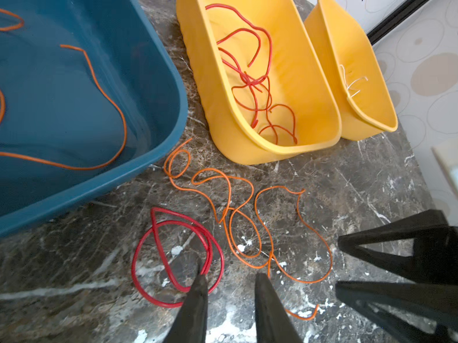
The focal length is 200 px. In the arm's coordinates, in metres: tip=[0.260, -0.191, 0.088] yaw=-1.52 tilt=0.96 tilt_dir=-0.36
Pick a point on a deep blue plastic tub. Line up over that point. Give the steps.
Deep blue plastic tub: at (62, 123)
Spot straight below the gripper: (178, 276)
Gap right in the picture ≈ -0.099 m
Gap up in the picture ≈ 0.102 m
Picture right, in the arm's axes = (cos(yaw), sin(yaw)) = (cos(-1.52), sin(-1.52)) = (0.051, -0.999)
Picture up, in the arm's axes = (-sin(yaw), cos(yaw)) = (0.999, 0.051)
Move = gap right × picture right + gap up × picture up = -0.099 × (0.051, -0.999) + 0.102 × (0.999, 0.051) = (0.097, 0.104) m
Goal = tip + move = (0.260, -0.191) + (0.097, 0.104) = (0.357, -0.087) m
Distance to move = √(0.097² + 0.104²) = 0.142 m
Lined up before the move (within 0.02 m)? 0.142 ≥ 0.02, so no
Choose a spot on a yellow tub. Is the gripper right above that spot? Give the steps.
Yellow tub: at (300, 88)
Spot straight below the gripper: (178, 276)
Gap right in the picture ≈ 0.139 m
Gap up in the picture ≈ 0.218 m
Picture right, in the arm's axes = (cos(yaw), sin(yaw)) = (cos(-1.52), sin(-1.52)) = (0.051, -0.999)
Picture up, in the arm's axes = (-sin(yaw), cos(yaw)) = (0.999, 0.051)
Move = gap right × picture right + gap up × picture up = 0.139 × (0.051, -0.999) + 0.218 × (0.999, 0.051) = (0.225, -0.128) m
Goal = tip + move = (0.260, -0.191) + (0.225, -0.128) = (0.485, -0.319) m
Distance to move = √(0.225² + (-0.128)²) = 0.259 m
Lined up (within 0.02 m)? 0.259 ≥ 0.02, so no
